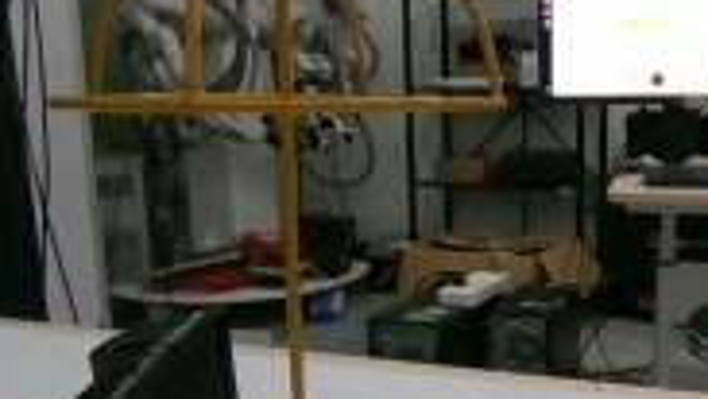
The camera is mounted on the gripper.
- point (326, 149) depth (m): 3.41
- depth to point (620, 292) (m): 2.87
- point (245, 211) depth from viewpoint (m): 3.23
